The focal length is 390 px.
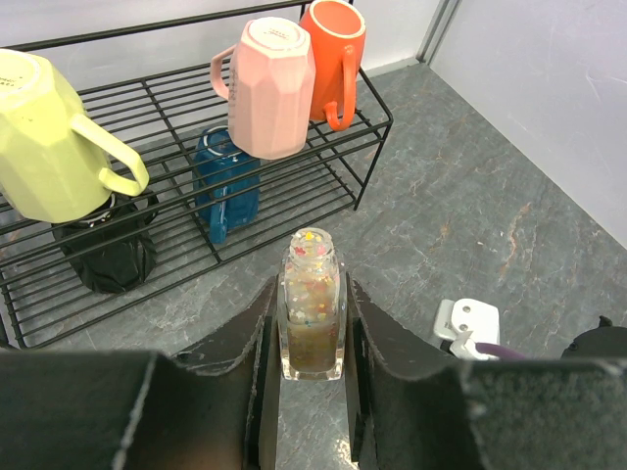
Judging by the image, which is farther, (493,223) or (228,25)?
(493,223)

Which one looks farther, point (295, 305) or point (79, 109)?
point (79, 109)

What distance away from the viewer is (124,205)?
363 mm

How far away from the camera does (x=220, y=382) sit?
50 mm

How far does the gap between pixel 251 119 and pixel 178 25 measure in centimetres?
23.4

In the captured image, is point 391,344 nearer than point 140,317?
Yes

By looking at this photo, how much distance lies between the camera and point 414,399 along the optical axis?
0.045m

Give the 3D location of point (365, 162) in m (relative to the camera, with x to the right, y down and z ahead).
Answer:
(0.075, -0.120, 0.619)

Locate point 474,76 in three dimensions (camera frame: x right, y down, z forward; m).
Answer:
(0.315, -0.323, 0.772)

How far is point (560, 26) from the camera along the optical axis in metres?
0.619

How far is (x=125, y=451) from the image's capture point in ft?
0.106

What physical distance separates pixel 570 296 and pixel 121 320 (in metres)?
0.599

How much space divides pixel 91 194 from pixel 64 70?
0.760 feet

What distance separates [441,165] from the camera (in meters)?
0.647

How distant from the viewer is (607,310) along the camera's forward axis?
21.76 inches

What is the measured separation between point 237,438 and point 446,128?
723 mm

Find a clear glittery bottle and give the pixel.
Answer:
(312, 295)

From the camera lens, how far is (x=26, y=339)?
0.390 m
